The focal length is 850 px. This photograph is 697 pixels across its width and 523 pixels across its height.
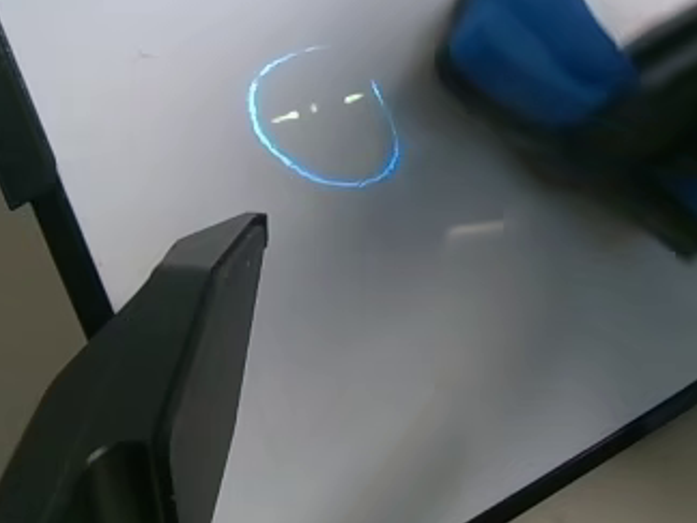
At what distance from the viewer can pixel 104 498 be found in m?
0.082

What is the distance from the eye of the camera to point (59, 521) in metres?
0.075

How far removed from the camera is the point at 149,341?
93 millimetres

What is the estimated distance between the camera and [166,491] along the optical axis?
0.277 ft

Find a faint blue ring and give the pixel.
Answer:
(321, 117)

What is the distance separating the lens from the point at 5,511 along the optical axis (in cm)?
7.4

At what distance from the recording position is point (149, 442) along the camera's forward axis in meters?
0.082

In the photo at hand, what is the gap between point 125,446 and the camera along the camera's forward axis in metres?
0.081

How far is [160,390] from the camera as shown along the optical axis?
0.087 meters

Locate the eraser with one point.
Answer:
[534,57]
